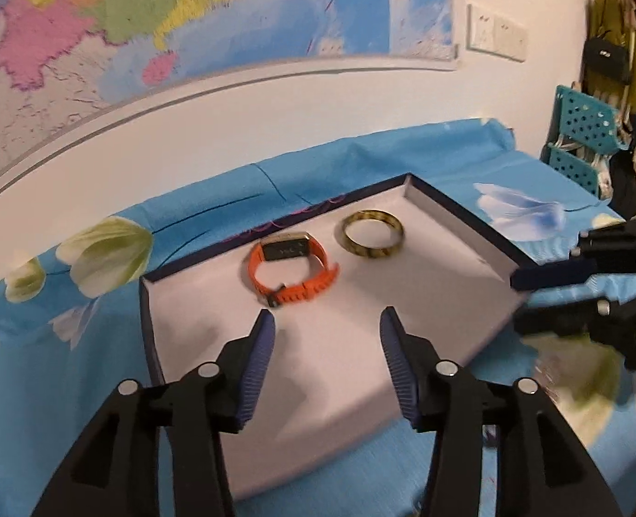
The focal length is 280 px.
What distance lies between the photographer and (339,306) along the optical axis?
8.58 inches

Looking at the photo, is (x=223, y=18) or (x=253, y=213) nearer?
(x=223, y=18)

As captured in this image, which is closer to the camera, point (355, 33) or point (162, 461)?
point (162, 461)

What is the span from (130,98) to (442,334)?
34.3cm

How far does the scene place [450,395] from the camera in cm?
6.4

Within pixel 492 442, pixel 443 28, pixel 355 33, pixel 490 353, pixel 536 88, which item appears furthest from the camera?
pixel 536 88

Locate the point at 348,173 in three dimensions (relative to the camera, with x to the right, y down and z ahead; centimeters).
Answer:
(3.8, -10.8, 34.7)

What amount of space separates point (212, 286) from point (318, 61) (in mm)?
262

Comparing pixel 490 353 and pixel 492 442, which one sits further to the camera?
pixel 490 353

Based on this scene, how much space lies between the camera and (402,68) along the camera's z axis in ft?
1.029

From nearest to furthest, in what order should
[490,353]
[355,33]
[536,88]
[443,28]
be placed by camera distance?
[490,353] → [355,33] → [443,28] → [536,88]

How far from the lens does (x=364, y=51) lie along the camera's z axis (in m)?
0.275

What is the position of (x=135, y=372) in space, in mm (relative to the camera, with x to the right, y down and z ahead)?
(-142, 90, 175)

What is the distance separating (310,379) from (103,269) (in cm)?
26.0

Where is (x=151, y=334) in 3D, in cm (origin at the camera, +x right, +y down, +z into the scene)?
(-12.3, 5.8, 18.0)

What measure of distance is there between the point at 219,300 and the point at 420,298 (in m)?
0.165

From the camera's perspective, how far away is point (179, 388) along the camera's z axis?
0.227 feet

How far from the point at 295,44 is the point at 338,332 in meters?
0.285

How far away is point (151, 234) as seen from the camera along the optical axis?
26.9 cm

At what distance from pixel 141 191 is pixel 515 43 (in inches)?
28.18

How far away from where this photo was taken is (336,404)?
0.540ft

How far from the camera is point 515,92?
17.83 inches

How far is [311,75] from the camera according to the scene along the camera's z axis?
0.272 m
